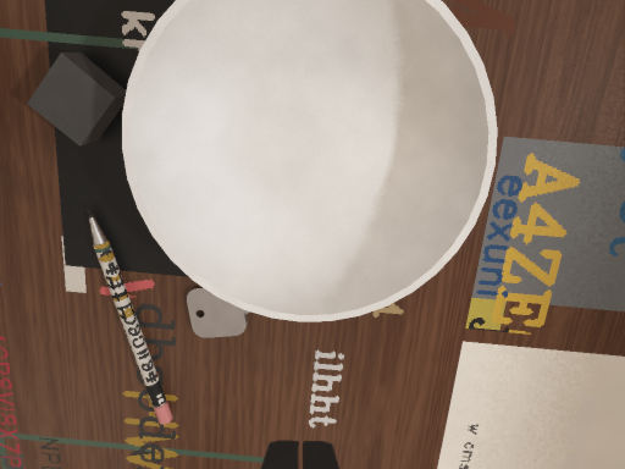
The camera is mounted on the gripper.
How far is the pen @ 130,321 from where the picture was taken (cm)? 24.5 centimeters from the camera.
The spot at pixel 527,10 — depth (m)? Depth: 0.201 meters.
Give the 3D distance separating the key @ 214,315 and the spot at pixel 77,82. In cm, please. Approximately 11.5 centimeters.
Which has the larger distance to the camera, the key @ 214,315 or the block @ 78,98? Probably the key.
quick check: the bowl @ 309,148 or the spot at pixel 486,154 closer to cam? It's the spot at pixel 486,154.
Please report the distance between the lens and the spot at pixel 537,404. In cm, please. The camera is 25.9 centimeters from the spot at pixel 537,404.
